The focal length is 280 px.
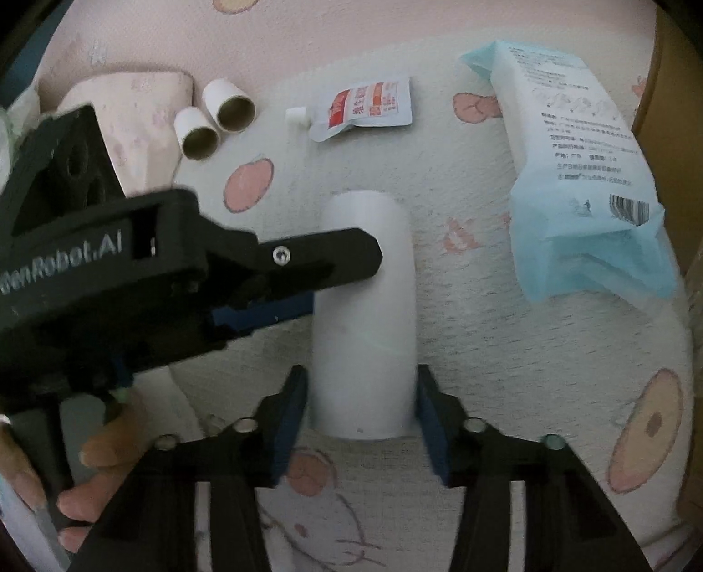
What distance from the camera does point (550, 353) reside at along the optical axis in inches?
4.02

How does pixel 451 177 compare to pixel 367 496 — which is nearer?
pixel 367 496

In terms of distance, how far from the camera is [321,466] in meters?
0.128

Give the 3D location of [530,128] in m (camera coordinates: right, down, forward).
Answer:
(0.074, -0.067, 0.086)

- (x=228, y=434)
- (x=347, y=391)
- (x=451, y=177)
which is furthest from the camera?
(x=451, y=177)

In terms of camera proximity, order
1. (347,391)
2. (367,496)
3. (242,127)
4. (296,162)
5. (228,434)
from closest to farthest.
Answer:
(228,434) → (347,391) → (367,496) → (296,162) → (242,127)

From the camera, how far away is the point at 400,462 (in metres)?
0.114

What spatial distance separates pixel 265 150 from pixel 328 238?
0.175 m

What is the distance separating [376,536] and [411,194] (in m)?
0.192

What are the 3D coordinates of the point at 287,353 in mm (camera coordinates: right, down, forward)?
(-36, 38, 154)

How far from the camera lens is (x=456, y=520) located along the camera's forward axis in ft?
0.307

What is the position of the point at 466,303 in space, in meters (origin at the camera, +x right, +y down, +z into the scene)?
(0.054, 0.008, 0.125)

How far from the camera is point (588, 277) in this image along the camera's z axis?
7.9cm

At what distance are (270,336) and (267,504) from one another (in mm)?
111

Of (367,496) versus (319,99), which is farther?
(319,99)

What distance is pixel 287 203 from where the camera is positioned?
18.7 centimetres

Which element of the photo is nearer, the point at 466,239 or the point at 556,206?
the point at 556,206

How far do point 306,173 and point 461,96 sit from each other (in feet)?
0.420

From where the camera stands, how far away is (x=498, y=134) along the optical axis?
5.51 inches

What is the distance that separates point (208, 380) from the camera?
0.174m

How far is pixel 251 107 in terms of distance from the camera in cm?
24.1

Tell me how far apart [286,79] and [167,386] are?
1.038ft

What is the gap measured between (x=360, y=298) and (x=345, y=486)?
102 millimetres
